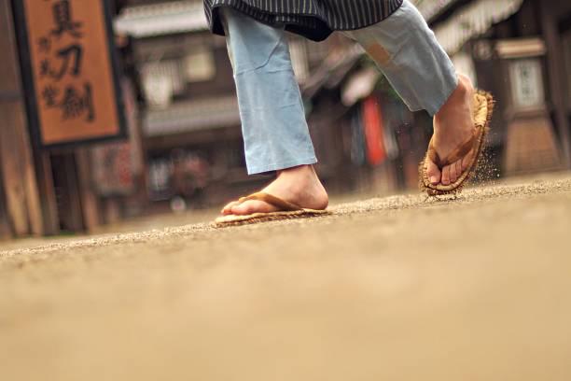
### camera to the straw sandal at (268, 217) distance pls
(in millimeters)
2310mm

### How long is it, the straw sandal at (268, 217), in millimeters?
250mm

